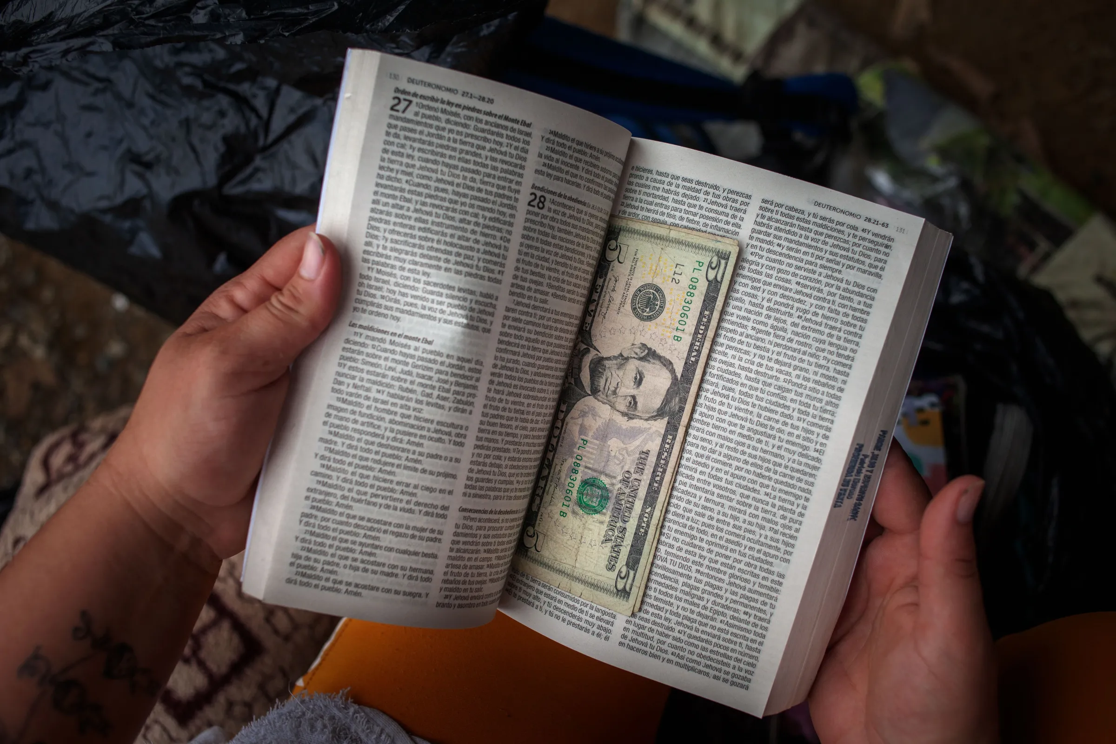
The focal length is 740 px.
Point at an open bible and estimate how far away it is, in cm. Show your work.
Position in the image: (589, 385)
Edges: (338, 312), (874, 480)
Apparent size = √((874 − 338)² + (480 − 312)²) = 562 px
Real size ≈ 22.8 cm
Distance from the camera = focal length × real size ÷ apparent size = 740 × 22.8 ÷ 562 = 30.0 cm
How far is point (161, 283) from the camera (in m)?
0.427
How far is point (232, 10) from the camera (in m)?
0.287
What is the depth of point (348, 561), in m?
0.294
